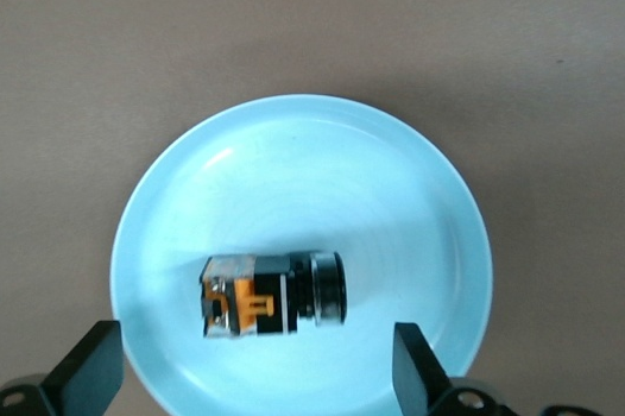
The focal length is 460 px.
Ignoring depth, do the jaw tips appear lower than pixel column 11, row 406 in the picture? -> no
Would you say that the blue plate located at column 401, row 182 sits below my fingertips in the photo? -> no
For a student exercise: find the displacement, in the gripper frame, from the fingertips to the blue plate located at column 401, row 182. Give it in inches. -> right by 2.6 inches, up by 2.1 inches and forward by 2.7 inches
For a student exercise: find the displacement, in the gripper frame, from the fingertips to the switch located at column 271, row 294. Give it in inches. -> right by 0.1 inches, up by 0.2 inches and forward by 1.7 inches
